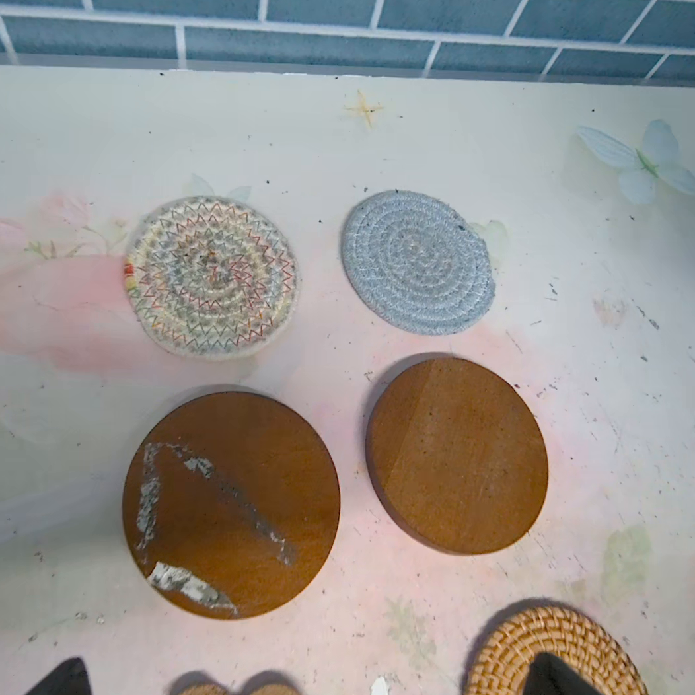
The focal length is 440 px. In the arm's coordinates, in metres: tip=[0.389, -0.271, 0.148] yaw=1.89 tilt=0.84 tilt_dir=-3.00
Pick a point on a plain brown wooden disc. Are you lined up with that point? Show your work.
Plain brown wooden disc: pixel (456, 451)
Going straight down, the gripper lands at: (250, 628)
Offset right in the picture ≈ 0.115 m
Offset up in the picture ≈ 0.084 m
Picture right, in the arm's axes = (cos(yaw), sin(yaw)) = (cos(1.89), sin(1.89)) = (-0.314, 0.949)
Picture up, in the arm's axes = (-sin(yaw), cos(yaw)) = (-0.949, -0.314)
Move = offset right × picture right + offset up × picture up = 0.115 × (-0.314, 0.949) + 0.084 × (-0.949, -0.314) = (-0.116, 0.083) m
Goal = tip + move = (0.389, -0.271) + (-0.116, 0.083) = (0.273, -0.188) m
Length of the move = √((-0.116)² + 0.083²) = 0.143 m
Lined up (within 0.02 m)? 0.143 ≥ 0.02, so no
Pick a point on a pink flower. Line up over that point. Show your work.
Pink flower: pixel (65, 209)
Going straight down, the gripper lands at: (250, 628)
Offset right in the picture ≈ -0.119 m
Offset up in the picture ≈ 0.219 m
Picture right, in the arm's axes = (cos(yaw), sin(yaw)) = (cos(1.89), sin(1.89)) = (-0.314, 0.949)
Picture up, in the arm's axes = (-sin(yaw), cos(yaw)) = (-0.949, -0.314)
Move = offset right × picture right + offset up × picture up = -0.119 × (-0.314, 0.949) + 0.219 × (-0.949, -0.314) = (-0.170, -0.182) m
Goal = tip + move = (0.389, -0.271) + (-0.170, -0.182) = (0.219, -0.453) m
Length of the move = √((-0.170)² + (-0.182)²) = 0.249 m
Lined up before moving (within 0.02 m)? 0.249 ≥ 0.02, so no
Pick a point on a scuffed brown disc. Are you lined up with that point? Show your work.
Scuffed brown disc: pixel (232, 487)
Going straight down, the gripper lands at: (250, 628)
Offset right in the picture ≈ -0.012 m
Offset up in the picture ≈ 0.062 m
Picture right, in the arm's axes = (cos(yaw), sin(yaw)) = (cos(1.89), sin(1.89)) = (-0.314, 0.949)
Picture up, in the arm's axes = (-sin(yaw), cos(yaw)) = (-0.949, -0.314)
Move = offset right × picture right + offset up × picture up = -0.012 × (-0.314, 0.949) + 0.062 × (-0.949, -0.314) = (-0.055, -0.031) m
Goal = tip + move = (0.389, -0.271) + (-0.055, -0.031) = (0.334, -0.302) m
Length of the move = √((-0.055)² + (-0.031)²) = 0.063 m
Lined up (within 0.02 m)? 0.063 ≥ 0.02, so no
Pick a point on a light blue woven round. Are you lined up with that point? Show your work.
Light blue woven round: pixel (417, 261)
Going straight down, the gripper lands at: (250, 628)
Offset right in the picture ≈ 0.105 m
Offset up in the picture ≈ 0.211 m
Picture right, in the arm's axes = (cos(yaw), sin(yaw)) = (cos(1.89), sin(1.89)) = (-0.314, 0.949)
Picture up, in the arm's axes = (-sin(yaw), cos(yaw)) = (-0.949, -0.314)
Move = offset right × picture right + offset up × picture up = 0.105 × (-0.314, 0.949) + 0.211 × (-0.949, -0.314) = (-0.233, 0.033) m
Goal = tip + move = (0.389, -0.271) + (-0.233, 0.033) = (0.156, -0.238) m
Length of the move = √((-0.233)² + 0.033²) = 0.235 m
Lined up (within 0.02 m)? 0.235 ≥ 0.02, so no
